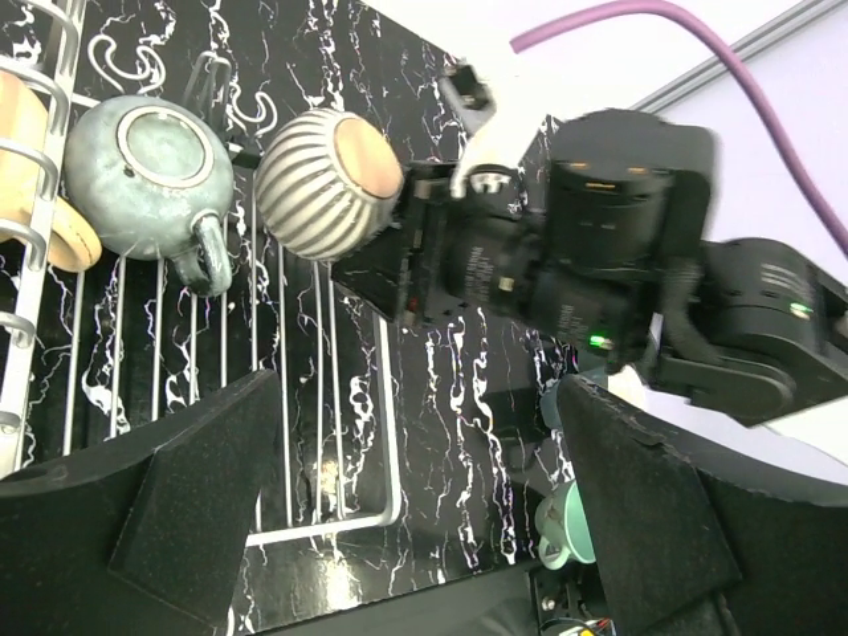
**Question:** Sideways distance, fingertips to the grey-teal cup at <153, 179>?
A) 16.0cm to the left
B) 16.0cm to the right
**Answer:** A

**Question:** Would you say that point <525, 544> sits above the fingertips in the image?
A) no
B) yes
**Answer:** A

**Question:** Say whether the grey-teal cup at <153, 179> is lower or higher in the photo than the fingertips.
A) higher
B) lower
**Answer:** A

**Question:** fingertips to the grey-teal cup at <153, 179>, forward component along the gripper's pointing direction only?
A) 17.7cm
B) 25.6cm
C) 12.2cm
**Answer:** A

